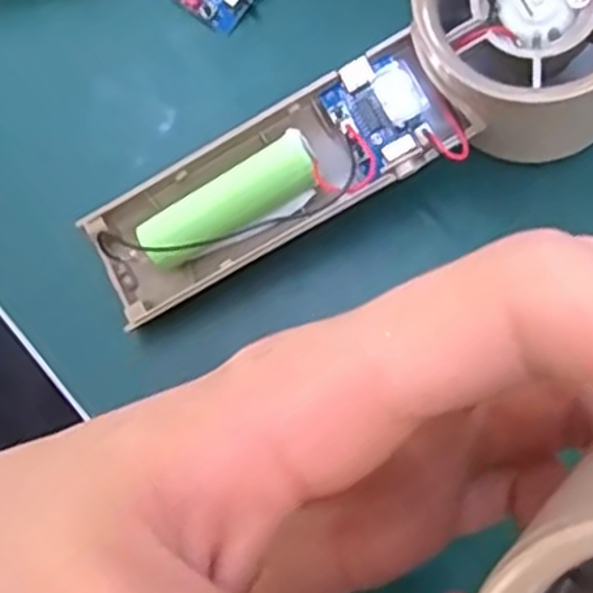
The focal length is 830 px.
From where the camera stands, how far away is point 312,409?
0.373ft

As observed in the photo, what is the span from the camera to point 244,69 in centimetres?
25.6

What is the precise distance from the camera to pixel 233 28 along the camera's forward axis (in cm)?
25.4

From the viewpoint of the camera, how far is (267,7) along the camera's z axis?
256 millimetres

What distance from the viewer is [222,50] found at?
0.26 meters

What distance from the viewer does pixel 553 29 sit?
193 millimetres
